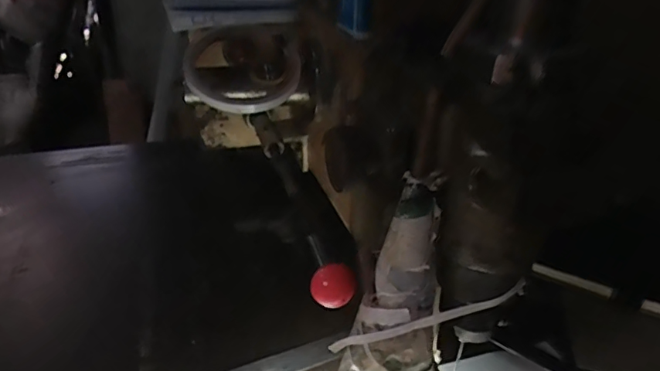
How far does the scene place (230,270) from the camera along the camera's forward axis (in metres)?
0.662

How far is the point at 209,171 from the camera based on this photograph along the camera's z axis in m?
1.118

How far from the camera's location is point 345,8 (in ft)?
1.183

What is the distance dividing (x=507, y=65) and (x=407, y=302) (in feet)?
0.481

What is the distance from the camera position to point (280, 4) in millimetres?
482

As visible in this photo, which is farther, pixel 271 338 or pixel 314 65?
pixel 271 338

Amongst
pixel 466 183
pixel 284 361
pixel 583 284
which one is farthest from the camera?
pixel 583 284

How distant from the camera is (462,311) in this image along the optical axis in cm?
31.2

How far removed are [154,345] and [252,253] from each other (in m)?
0.172

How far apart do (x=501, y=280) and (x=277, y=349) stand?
0.299 metres

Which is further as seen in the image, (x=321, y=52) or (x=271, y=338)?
(x=271, y=338)

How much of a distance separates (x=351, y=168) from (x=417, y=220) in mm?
60

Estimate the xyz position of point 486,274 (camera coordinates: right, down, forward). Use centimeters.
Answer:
(8.8, 5.0, 29.3)

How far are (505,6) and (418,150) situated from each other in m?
0.087

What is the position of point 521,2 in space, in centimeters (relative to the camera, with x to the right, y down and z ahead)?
(9.2, -8.8, 25.0)

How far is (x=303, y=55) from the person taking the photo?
447 millimetres

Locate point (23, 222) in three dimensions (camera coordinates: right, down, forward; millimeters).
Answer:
(-443, 53, 749)

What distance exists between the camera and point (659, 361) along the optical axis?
0.535 metres

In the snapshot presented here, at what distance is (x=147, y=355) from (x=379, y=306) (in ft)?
1.057

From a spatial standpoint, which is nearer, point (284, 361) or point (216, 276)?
point (284, 361)

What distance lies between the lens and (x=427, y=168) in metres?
0.295

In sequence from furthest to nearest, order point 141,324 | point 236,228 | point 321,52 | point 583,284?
point 236,228 > point 583,284 > point 141,324 > point 321,52

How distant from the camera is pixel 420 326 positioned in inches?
12.30
